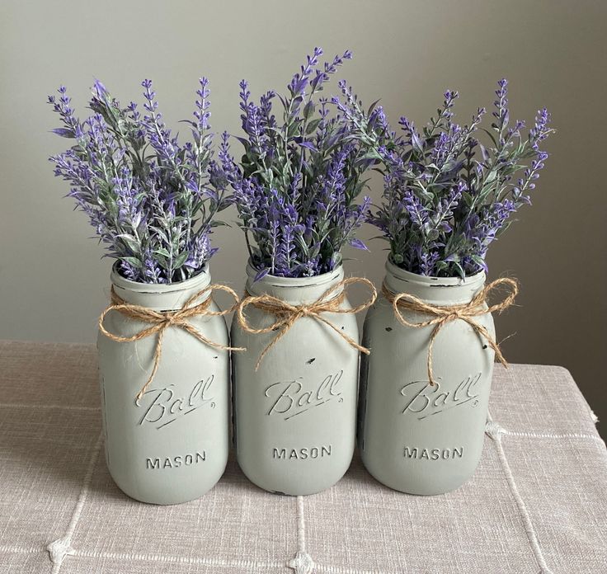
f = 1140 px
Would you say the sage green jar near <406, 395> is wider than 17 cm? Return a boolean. false
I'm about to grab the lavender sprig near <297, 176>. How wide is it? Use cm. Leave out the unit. 10.5
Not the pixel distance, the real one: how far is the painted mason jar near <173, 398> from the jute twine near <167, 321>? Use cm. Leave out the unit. 6.0
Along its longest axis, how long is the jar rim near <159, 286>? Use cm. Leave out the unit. 6.9
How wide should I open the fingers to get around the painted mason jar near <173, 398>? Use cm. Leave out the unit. 9.1
